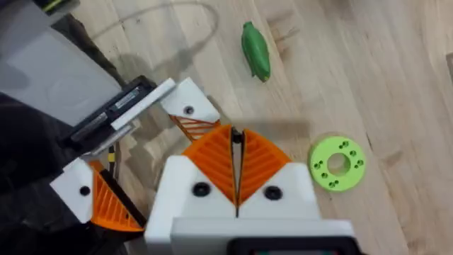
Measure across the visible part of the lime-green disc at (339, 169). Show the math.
Actual size ≈ 8.9 cm
Endpoints: (327, 137), (347, 189)
Size in pixels = √((347 − 327)² + (189 − 137)²) = 56 px
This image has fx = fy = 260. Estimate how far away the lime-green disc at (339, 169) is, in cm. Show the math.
Distance = focal length × actual size ÷ size in pixels = 260 × 8.9 ÷ 56 = 41.3 cm
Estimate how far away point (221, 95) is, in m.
0.430
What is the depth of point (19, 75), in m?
0.177
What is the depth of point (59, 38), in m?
0.179
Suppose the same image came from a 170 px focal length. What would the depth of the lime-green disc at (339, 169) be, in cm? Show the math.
Distance = focal length × actual size ÷ size in pixels = 170 × 8.9 ÷ 56 = 27.0 cm
